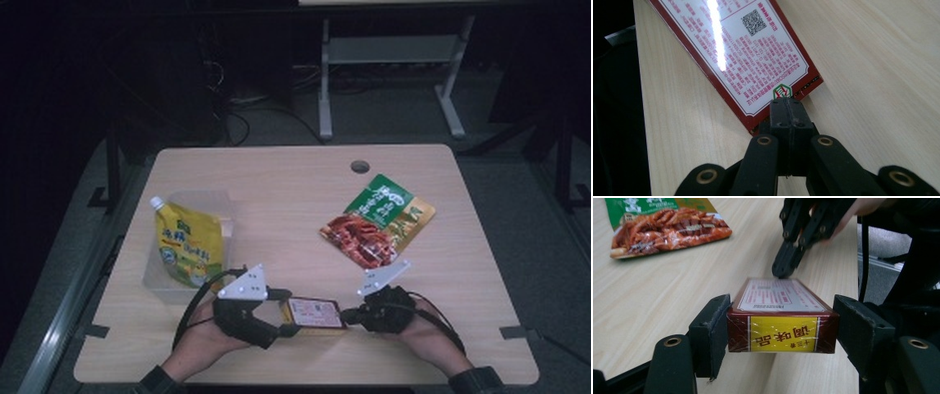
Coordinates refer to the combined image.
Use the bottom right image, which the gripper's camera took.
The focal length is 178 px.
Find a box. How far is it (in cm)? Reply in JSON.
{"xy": [781, 311], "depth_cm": 8.4}
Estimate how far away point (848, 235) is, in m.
0.311
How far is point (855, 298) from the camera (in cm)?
22.7
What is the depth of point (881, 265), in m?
1.197
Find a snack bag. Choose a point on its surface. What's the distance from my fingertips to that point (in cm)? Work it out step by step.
Where the fingertips would meet: at (782, 305), depth ≈ 11.2 cm
Snack bag: at (667, 225), depth ≈ 26.3 cm
Ahead = object depth - fingertip depth = 26.3 - 11.2 = 15.1 cm
Right of the fingertips ≈ -15.8 cm
Down from the fingertips ≈ -11.1 cm
Straight-line distance = √(ahead² + right² + down²) = √(15.1² + (-15.8)² + (-11.1)²) = 24.5 cm
